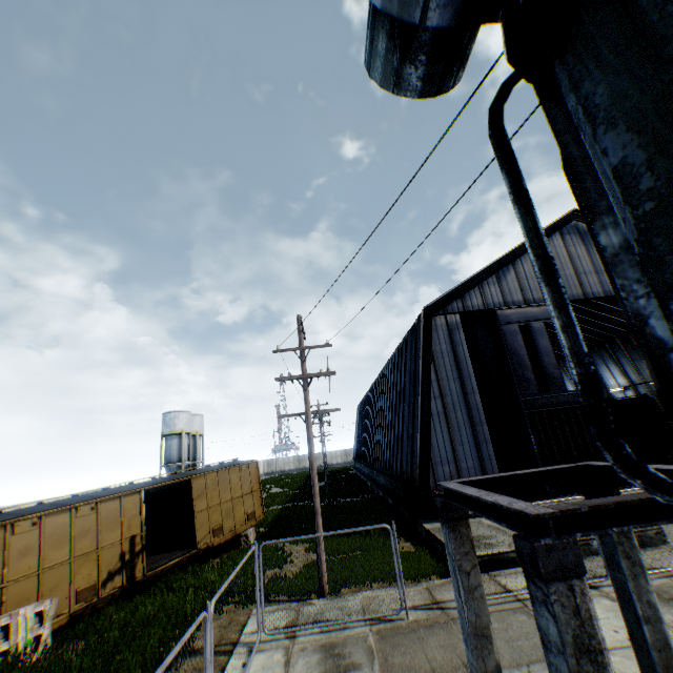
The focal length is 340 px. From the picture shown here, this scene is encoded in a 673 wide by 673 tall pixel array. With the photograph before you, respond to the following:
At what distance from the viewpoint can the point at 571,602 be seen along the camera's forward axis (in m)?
2.39

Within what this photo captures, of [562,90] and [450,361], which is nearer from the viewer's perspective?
[562,90]

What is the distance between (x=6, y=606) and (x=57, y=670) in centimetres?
292

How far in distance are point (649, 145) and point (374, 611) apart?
446 inches

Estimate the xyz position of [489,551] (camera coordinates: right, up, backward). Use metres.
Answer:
(4.99, -7.02, -10.98)

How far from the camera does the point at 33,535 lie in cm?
1043

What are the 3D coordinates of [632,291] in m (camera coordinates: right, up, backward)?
(0.96, 0.14, -1.09)

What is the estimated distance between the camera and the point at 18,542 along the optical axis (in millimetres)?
10094

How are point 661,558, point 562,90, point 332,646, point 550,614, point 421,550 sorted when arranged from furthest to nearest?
point 421,550 → point 661,558 → point 332,646 → point 550,614 → point 562,90

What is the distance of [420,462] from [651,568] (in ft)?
29.6

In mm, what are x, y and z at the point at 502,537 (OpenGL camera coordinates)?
(5987, -7279, -12164)

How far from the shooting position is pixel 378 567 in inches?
488

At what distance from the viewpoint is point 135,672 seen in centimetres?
741

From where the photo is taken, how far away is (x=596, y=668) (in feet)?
7.47

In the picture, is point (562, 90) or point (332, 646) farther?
point (332, 646)

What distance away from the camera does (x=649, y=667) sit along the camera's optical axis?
4.10 meters

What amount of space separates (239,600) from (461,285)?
744 inches

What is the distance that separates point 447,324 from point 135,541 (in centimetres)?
1824

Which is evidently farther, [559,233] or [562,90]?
[559,233]

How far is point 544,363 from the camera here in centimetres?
1930

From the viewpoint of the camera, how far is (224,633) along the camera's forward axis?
30.7ft

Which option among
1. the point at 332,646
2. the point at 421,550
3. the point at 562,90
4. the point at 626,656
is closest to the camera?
the point at 562,90

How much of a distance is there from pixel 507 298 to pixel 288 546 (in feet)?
61.6
